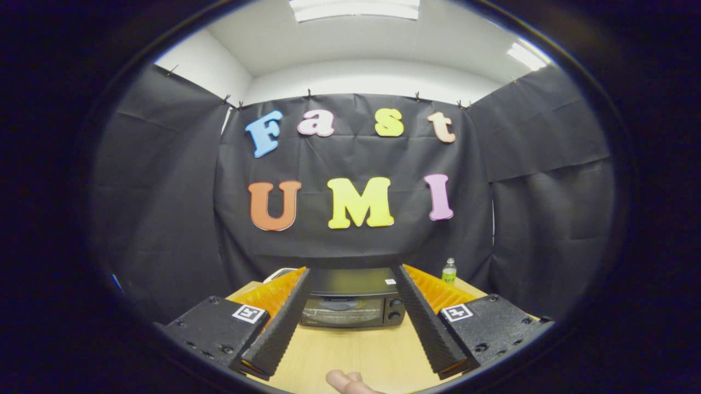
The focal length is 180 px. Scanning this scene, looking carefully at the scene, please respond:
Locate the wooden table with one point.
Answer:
(356,350)

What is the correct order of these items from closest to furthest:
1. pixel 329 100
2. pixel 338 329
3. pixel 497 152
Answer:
pixel 338 329, pixel 497 152, pixel 329 100

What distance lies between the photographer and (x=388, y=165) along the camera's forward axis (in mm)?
1019

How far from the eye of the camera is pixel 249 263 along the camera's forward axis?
0.822 metres

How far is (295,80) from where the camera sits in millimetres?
1178

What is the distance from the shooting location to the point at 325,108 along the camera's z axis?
1.082 m

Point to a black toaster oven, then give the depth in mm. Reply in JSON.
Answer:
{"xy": [350, 298], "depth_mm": 417}

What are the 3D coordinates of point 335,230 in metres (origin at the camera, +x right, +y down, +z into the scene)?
(-0.102, 0.184, 0.904)

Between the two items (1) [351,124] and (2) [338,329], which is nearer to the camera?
(2) [338,329]

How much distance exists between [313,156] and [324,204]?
0.343 m

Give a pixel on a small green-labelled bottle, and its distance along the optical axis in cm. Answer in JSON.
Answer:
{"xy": [449, 271], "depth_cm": 56.8}

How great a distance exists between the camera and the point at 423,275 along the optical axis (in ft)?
0.385

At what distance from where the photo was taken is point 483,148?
0.985 metres

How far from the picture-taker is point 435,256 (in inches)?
35.74

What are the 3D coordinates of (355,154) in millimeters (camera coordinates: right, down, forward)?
(1, -308, 1016)

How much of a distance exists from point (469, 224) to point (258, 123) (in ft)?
5.331

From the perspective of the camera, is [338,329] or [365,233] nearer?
[338,329]

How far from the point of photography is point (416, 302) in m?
0.088

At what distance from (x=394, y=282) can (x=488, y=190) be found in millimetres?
986

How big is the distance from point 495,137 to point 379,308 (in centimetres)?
132.9
